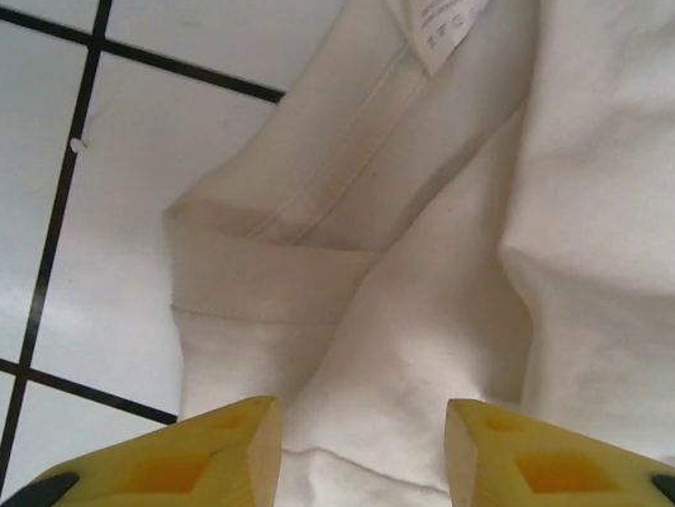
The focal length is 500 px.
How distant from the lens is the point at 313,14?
13.1cm

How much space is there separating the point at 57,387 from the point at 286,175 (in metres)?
0.095

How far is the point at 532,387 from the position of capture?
133 millimetres

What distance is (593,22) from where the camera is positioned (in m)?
0.124

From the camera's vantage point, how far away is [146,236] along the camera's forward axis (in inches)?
5.69

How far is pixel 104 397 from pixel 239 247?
0.063 meters

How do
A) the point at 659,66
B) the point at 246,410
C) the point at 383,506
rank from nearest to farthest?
the point at 246,410, the point at 659,66, the point at 383,506

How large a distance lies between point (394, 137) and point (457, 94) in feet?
0.065

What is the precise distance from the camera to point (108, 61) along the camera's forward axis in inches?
5.44

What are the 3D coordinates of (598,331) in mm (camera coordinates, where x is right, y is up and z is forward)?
(69, -21, 131)

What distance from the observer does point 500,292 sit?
0.438 ft

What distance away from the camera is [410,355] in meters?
0.136

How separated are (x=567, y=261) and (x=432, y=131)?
5.0 cm

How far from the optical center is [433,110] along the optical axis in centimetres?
13.1

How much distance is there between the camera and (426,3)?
0.128 metres

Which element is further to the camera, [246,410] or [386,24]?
[386,24]

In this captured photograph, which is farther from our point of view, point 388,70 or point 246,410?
point 388,70

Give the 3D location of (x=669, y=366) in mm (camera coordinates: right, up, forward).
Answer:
(88, -30, 130)

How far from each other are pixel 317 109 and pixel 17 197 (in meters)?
0.091

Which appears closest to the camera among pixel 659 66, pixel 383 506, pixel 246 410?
pixel 246 410

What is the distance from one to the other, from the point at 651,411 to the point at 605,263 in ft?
0.139

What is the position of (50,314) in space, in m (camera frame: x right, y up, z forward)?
(-0.085, -0.018, 0.151)
